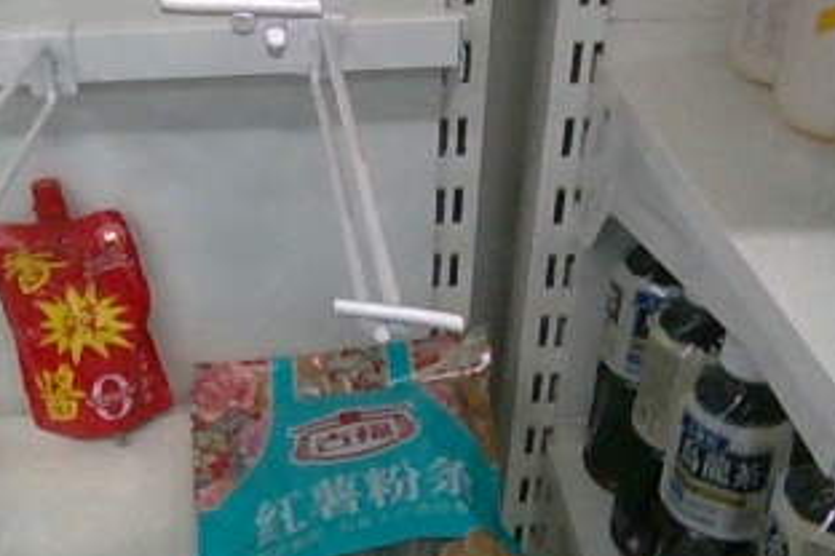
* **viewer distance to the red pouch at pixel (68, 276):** 66.5 centimeters.
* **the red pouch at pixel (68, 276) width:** 8.9 centimeters.
